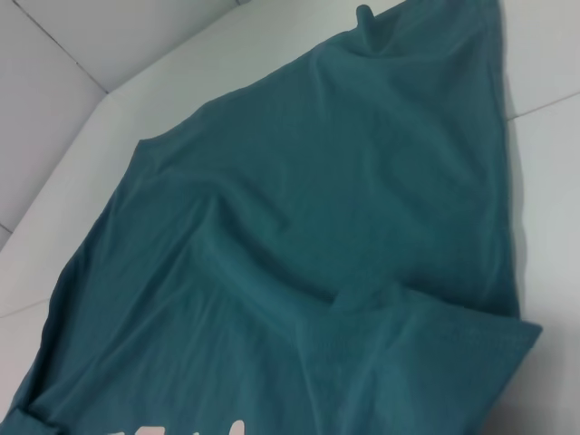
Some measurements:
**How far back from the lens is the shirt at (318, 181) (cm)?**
44

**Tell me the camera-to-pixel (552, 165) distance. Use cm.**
31

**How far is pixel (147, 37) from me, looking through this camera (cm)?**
105

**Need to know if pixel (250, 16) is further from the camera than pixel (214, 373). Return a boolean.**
true

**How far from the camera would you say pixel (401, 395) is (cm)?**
26

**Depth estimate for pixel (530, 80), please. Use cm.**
36

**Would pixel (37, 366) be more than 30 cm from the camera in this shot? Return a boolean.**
true

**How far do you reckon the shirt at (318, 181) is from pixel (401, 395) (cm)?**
22

